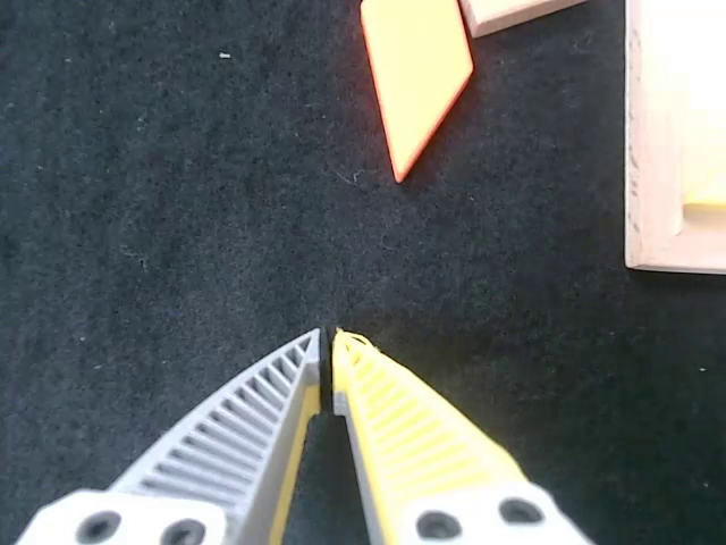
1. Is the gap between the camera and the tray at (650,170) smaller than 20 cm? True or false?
True
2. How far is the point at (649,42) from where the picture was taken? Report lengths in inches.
~5.2 in
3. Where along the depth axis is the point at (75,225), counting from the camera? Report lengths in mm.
~139 mm
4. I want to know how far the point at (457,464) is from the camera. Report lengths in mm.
~83 mm
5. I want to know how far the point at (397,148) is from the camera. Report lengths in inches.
~5.1 in
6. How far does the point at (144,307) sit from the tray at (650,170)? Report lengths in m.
~0.133 m
